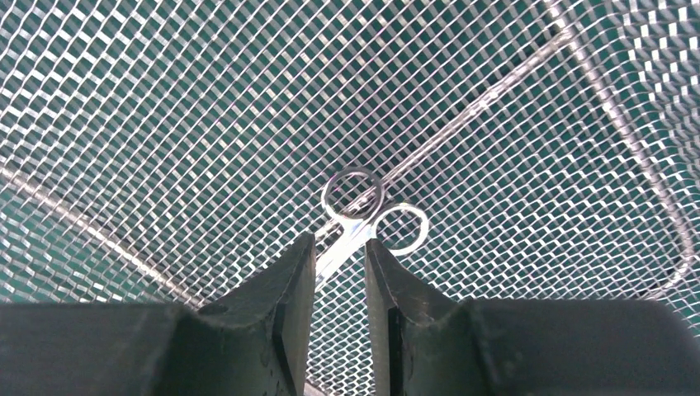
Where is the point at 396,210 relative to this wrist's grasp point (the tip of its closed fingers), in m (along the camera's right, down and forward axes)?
(0.027, -0.014, 0.017)

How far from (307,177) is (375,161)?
0.03 metres

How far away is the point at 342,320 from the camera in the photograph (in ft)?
0.65

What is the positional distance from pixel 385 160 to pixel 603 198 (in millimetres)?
102

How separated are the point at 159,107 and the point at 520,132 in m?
0.15

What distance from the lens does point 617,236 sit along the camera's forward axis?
171mm

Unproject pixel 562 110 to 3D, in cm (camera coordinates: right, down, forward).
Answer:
(8.9, -3.7, 14.5)

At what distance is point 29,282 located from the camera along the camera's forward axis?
7.23 inches

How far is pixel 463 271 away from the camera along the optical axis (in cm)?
18.1

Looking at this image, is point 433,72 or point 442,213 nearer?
point 433,72

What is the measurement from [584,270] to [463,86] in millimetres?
118

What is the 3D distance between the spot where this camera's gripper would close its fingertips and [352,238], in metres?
0.02

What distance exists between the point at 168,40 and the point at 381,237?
0.397 ft

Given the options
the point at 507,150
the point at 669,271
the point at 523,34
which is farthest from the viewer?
the point at 669,271

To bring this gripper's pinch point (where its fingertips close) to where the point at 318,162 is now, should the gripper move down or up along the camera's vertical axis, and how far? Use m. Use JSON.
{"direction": "up", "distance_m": 0.035}

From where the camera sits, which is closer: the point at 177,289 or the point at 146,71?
the point at 146,71

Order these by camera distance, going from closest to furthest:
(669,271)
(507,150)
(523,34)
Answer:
(523,34) < (507,150) < (669,271)

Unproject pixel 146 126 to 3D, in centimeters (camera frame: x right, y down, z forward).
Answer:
(-8.4, -3.2, 14.9)

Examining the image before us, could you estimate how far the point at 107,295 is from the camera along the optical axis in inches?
7.19

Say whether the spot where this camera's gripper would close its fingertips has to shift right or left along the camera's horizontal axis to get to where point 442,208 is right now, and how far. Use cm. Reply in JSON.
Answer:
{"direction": "right", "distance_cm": 4.8}

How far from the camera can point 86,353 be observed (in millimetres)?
31

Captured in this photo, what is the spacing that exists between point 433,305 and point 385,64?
0.10 meters

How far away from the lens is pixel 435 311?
7.2 cm

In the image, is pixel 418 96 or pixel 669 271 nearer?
pixel 418 96

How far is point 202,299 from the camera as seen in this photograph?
190 mm

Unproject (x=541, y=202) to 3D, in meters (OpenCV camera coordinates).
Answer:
(0.090, 0.000, 0.163)

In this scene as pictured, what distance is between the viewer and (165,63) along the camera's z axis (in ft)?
0.45
